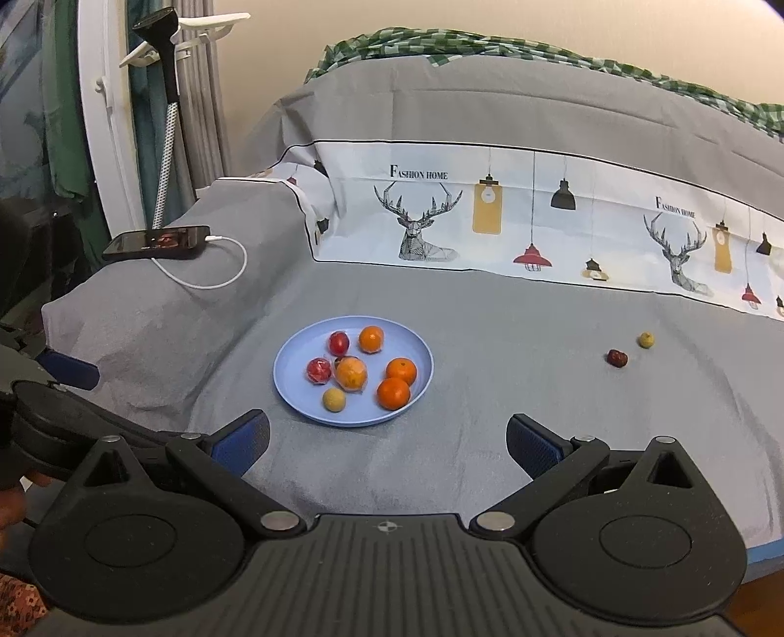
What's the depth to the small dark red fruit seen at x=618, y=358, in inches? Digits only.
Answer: 18.0
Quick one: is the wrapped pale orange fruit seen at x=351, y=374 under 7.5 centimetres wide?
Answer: yes
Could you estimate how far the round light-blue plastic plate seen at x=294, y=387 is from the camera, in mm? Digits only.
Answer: 445
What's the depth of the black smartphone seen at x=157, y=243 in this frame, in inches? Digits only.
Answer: 16.7
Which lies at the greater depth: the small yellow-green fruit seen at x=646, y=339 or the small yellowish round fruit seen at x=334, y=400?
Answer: small yellow-green fruit
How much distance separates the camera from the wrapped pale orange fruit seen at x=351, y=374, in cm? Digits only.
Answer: 43.1
